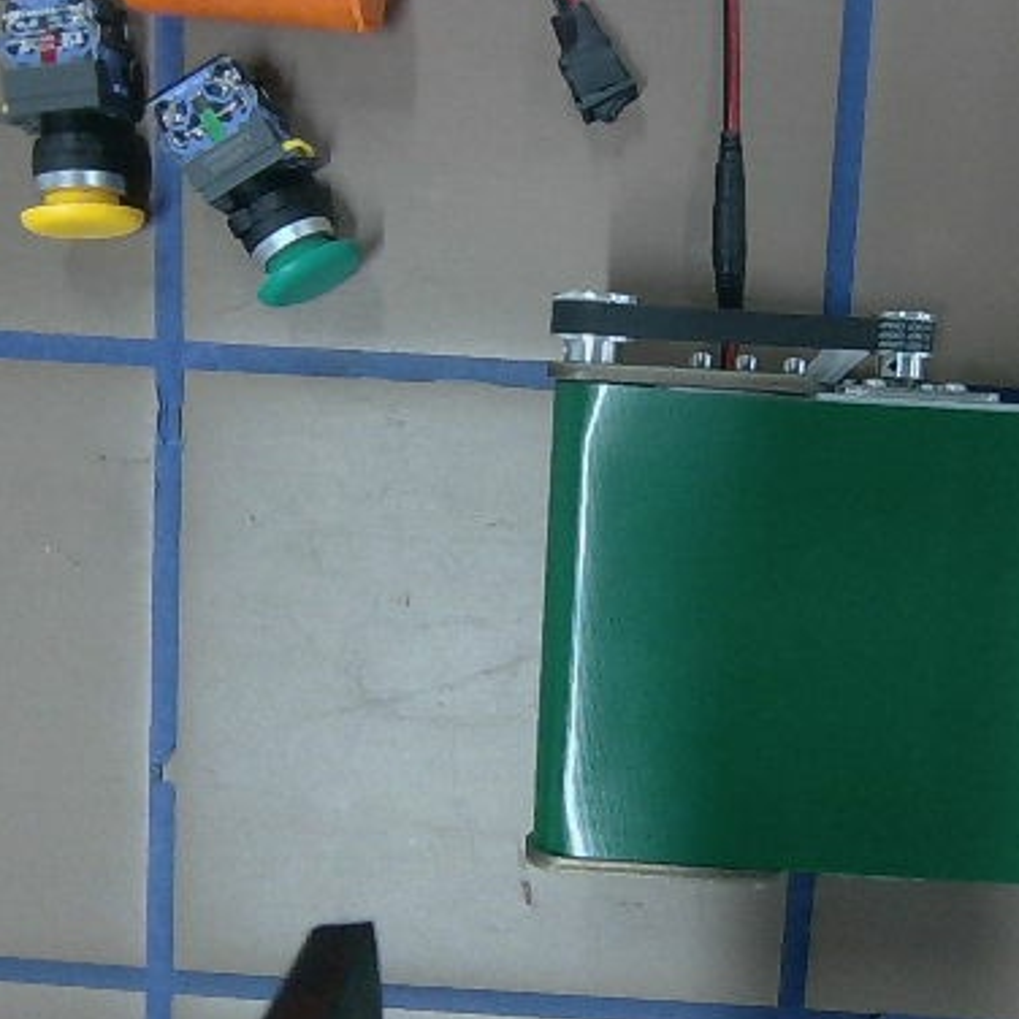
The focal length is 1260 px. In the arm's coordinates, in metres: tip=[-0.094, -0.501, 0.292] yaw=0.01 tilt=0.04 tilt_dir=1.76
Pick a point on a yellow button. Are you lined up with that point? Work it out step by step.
Yellow button: pixel (79, 210)
Going straight down, the gripper lands at: (707, 625)
Offset right in the picture ≈ -0.205 m
Offset up in the picture ≈ 0.136 m
Picture right, in the arm's axes = (cos(yaw), sin(yaw)) = (cos(0.01), sin(0.01)) = (1.000, 0.010)
Picture up, in the arm's axes = (-sin(yaw), cos(yaw)) = (-0.010, 1.000)
Move = offset right × picture right + offset up × picture up = -0.205 × (1.000, 0.010) + 0.136 × (-0.010, 1.000) = (-0.206, 0.134) m
Goal = tip + move = (-0.094, -0.501) + (-0.206, 0.134) = (-0.300, -0.367) m
Length of the move = √((-0.206)² + 0.134²) = 0.246 m
Lined up (within 0.02 m)? 0.246 ≥ 0.02, so no
